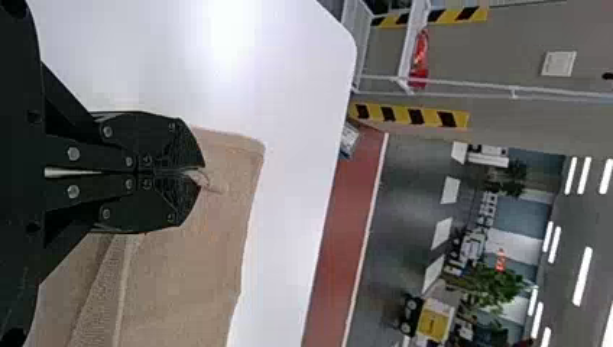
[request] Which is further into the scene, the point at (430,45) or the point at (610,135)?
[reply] point at (430,45)
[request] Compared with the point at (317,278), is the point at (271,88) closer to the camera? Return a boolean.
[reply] true
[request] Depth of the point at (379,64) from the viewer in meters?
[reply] 2.13
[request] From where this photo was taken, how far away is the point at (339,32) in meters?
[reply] 0.52
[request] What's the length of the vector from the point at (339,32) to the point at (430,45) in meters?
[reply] 1.70
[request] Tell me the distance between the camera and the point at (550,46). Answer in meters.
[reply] 1.62
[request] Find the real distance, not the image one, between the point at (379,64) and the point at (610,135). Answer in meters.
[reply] 1.28
